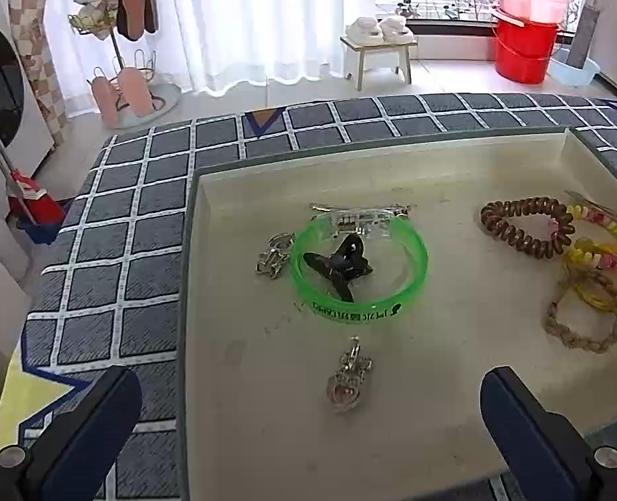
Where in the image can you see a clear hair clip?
[397, 211]

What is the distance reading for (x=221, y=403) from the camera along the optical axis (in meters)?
0.18

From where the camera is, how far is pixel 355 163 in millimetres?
268

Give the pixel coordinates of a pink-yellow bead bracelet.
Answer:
(605, 249)

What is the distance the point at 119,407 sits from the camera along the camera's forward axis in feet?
0.29

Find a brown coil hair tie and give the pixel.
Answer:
(527,223)

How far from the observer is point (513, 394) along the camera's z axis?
0.282 feet

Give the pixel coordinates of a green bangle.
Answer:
[413, 262]

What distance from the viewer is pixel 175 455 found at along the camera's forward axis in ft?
0.54

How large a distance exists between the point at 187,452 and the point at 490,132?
27.3 cm

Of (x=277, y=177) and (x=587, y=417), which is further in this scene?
(x=277, y=177)

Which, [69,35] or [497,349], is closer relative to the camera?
[497,349]

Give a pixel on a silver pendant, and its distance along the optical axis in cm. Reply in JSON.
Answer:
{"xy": [347, 383], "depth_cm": 18.1}

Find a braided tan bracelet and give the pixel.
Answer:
(582, 322)

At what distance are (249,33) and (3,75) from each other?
1.02 meters

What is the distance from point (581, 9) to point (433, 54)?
2.771 ft

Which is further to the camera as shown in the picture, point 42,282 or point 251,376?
point 42,282

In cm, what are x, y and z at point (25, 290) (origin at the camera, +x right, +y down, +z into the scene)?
(-81.5, 11.4, 97.7)

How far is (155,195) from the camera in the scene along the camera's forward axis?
297 millimetres

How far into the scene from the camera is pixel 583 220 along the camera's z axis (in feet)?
0.80

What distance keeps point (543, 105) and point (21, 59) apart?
173.9 cm

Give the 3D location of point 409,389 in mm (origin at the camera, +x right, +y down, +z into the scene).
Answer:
(46, 64, 177)

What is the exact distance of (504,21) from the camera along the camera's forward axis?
1.48 meters
